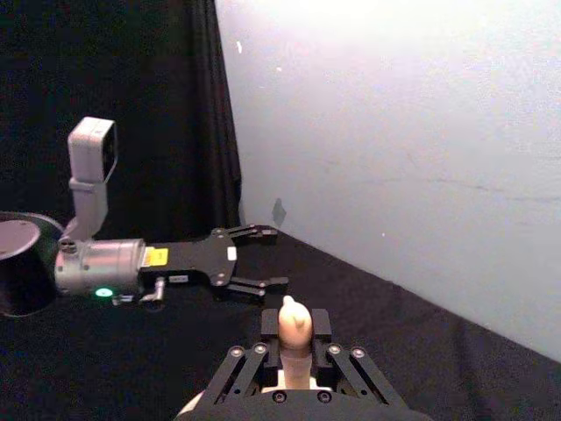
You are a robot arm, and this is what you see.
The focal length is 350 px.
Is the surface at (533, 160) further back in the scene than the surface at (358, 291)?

no

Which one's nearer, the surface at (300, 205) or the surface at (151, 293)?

the surface at (151, 293)

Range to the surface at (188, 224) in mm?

around 1009 mm

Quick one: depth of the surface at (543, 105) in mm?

around 341 mm

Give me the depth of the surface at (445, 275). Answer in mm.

around 479 mm

